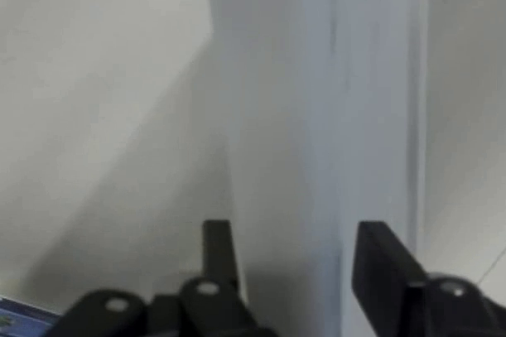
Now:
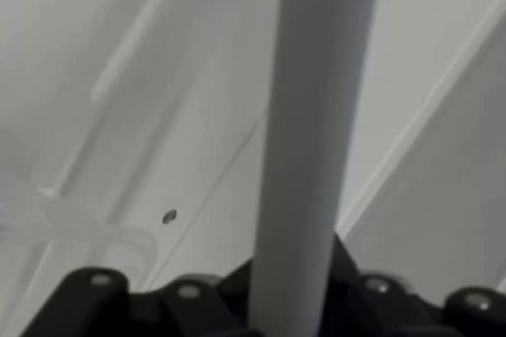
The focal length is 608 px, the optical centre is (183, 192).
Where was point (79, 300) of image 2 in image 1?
on the gripper
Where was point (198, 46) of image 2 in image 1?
hidden
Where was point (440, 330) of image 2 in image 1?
on the gripper
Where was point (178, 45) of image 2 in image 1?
hidden
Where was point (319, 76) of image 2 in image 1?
moved
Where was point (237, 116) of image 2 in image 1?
hidden
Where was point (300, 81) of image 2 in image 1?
moved
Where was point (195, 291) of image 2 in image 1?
on the gripper
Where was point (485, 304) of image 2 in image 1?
on the gripper
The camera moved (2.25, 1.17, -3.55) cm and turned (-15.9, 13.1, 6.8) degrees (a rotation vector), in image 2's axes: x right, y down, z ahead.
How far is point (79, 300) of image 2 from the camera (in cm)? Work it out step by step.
Match in image 1: it moves with the camera, so can't triangulate
Depth by eye ≈ 12.1 cm
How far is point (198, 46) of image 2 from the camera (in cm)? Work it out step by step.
Match in image 1: hidden, so can't triangulate
Depth by eye ≈ 37.9 cm
